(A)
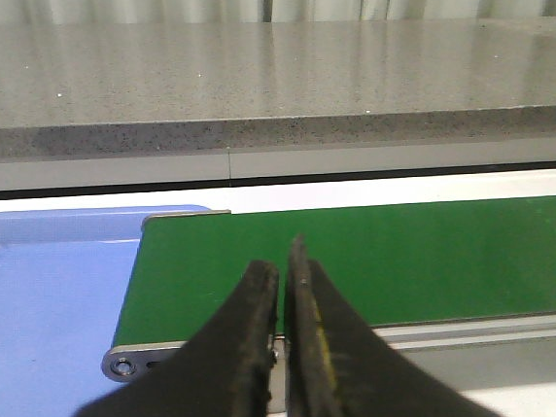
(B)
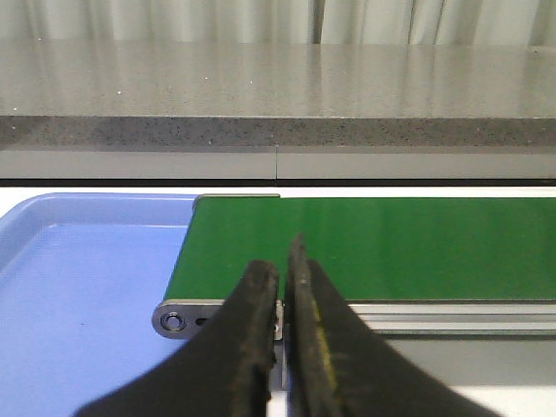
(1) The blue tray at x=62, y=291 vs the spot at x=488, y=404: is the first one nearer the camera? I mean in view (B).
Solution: no
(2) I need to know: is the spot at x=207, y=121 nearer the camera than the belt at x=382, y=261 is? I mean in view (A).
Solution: no
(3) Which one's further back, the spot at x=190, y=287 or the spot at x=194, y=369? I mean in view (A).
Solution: The more distant is the spot at x=190, y=287.
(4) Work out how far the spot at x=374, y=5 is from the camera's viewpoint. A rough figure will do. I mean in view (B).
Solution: The spot at x=374, y=5 sits about 108 cm away.
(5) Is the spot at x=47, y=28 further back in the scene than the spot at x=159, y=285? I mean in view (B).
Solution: yes
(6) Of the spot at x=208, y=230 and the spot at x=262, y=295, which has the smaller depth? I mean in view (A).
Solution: The spot at x=262, y=295, it seems.
